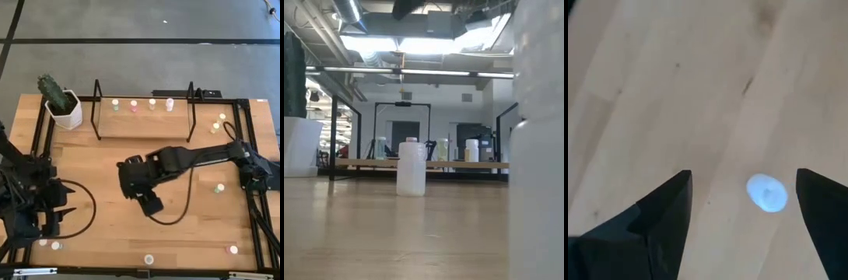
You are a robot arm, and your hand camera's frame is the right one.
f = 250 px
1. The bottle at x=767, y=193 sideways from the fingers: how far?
0.032 m right
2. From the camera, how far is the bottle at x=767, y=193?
0.241 m
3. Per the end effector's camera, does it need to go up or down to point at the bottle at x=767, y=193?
down
